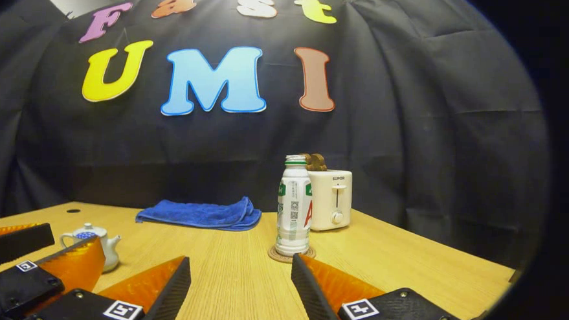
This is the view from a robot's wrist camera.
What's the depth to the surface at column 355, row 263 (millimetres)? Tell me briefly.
309 mm.
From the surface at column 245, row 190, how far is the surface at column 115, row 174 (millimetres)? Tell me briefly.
Best guess: 483 mm.
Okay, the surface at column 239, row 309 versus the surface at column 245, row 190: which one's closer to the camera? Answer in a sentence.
It's the surface at column 239, row 309.
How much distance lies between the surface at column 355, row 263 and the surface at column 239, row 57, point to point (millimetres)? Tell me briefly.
Looks like 788 mm.
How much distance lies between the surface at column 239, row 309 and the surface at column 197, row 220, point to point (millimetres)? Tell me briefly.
About 353 mm apart.
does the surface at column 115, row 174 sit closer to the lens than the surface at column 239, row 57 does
yes
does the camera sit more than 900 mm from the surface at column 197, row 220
no
